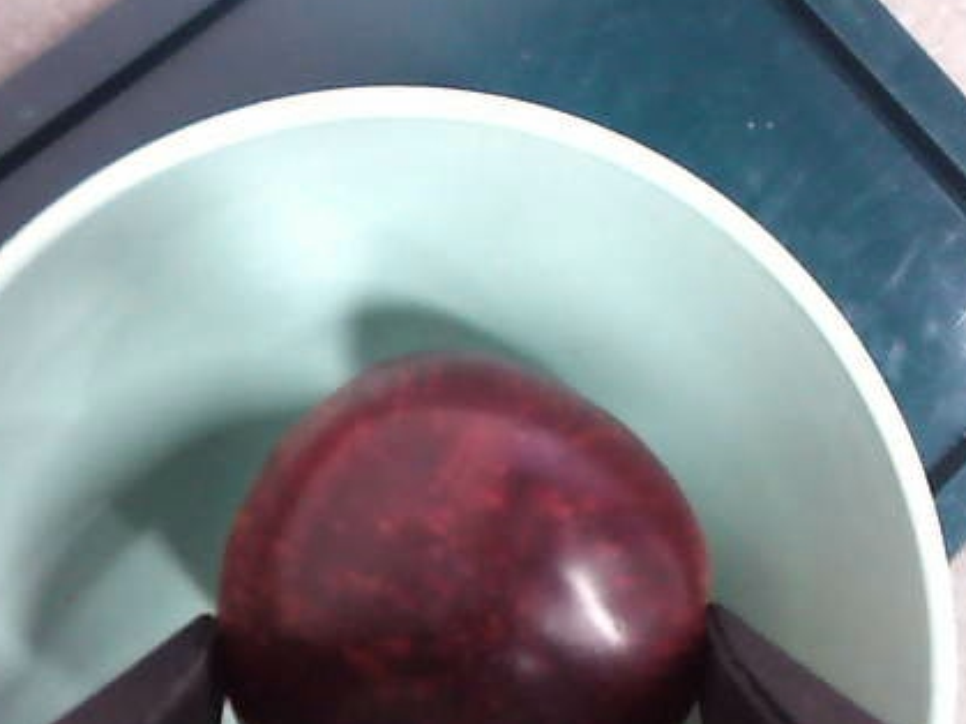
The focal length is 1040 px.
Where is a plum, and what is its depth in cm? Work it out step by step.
Position in the image: (469, 602)
Opposite edges: (249, 495), (687, 714)
Size in the image = √((687 - 249)² + (714 - 495)²) = 490 px
True size ≈ 5.4 cm
Depth = focal length × true size / size in the image = 1040 × 5.4 / 490 = 11.5 cm
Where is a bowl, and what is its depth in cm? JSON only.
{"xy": [58, 413], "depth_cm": 13.5}
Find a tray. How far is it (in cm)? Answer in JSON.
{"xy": [748, 42], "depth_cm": 19.8}
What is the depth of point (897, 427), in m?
0.127
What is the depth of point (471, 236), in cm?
14.6
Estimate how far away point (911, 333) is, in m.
0.192
